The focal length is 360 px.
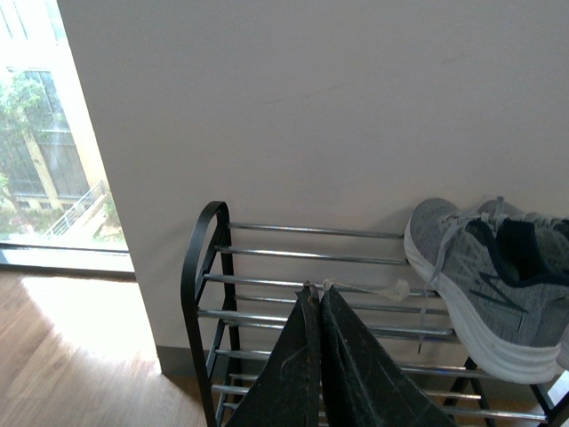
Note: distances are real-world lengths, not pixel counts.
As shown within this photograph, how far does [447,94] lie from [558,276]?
0.262 metres

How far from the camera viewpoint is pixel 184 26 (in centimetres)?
41.0

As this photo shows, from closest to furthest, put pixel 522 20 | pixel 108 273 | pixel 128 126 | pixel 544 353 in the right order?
pixel 544 353
pixel 522 20
pixel 128 126
pixel 108 273

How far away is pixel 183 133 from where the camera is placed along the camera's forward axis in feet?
1.601

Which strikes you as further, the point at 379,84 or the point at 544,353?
the point at 379,84

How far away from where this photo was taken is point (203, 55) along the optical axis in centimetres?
42.8

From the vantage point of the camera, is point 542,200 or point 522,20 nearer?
point 522,20

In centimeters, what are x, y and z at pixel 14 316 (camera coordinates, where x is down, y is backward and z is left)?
(30.1, -108.5, 83.2)

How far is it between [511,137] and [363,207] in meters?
0.213

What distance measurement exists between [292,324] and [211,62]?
1.387ft

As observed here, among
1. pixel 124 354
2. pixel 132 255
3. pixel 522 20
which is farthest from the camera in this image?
pixel 124 354

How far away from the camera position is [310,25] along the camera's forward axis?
40.3cm

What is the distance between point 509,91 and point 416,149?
0.126 meters

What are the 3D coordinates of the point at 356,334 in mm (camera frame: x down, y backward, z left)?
(24, -74, -15)

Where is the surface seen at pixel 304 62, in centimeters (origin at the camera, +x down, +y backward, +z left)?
(-18.8, -42.6, -2.5)

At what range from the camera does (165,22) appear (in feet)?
1.341

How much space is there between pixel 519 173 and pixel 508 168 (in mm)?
19

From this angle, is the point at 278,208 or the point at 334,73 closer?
the point at 334,73

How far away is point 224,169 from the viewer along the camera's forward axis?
1.686 ft

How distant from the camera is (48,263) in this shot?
132.1 centimetres

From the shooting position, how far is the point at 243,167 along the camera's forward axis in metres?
0.511

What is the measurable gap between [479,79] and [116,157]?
49.6 centimetres

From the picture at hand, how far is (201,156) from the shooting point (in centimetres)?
50.4
